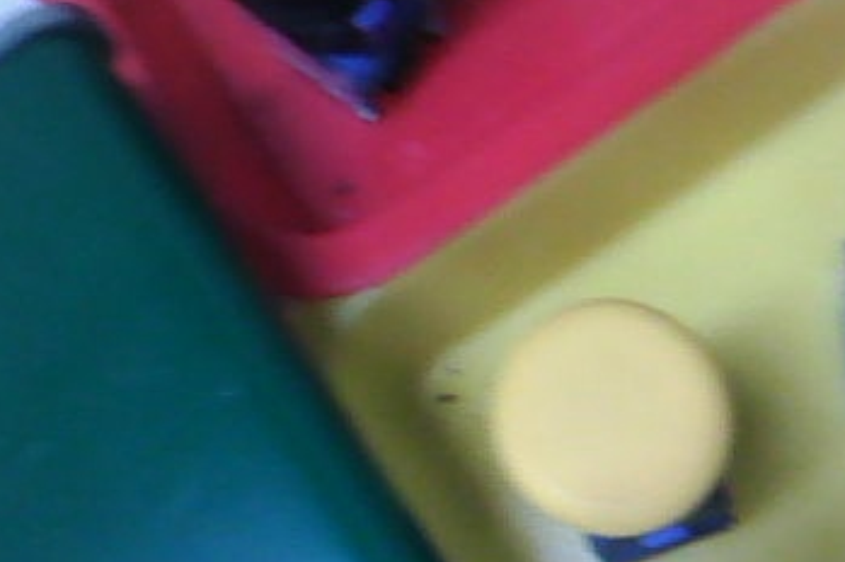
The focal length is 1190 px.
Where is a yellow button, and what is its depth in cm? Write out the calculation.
Location: (611, 415)
Opposite edges: (530, 335), (699, 504)
Apparent size = sqrt((699 - 530)^2 + (504 - 335)^2) = 239 px
Real size ≈ 3.8 cm
Distance from the camera = focal length * real size / apparent size = 1190 * 3.8 / 239 = 18.9 cm
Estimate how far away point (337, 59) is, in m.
0.27
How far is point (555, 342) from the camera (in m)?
0.19
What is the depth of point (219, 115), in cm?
28.4
